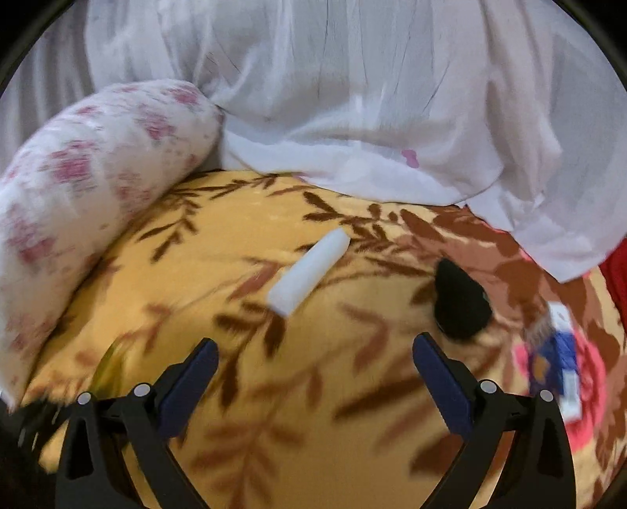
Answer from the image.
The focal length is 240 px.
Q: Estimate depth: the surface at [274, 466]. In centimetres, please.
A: 13.1 centimetres.
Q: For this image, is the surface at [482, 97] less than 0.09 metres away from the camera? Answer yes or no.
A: No.
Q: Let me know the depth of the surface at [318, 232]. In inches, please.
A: It's roughly 12.1 inches from the lens.
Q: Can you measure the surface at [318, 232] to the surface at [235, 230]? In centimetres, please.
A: My estimate is 11.7 centimetres.
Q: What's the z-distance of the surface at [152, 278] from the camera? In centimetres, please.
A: About 25.1 centimetres.
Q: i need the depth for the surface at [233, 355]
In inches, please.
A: About 7.5 inches from the camera.
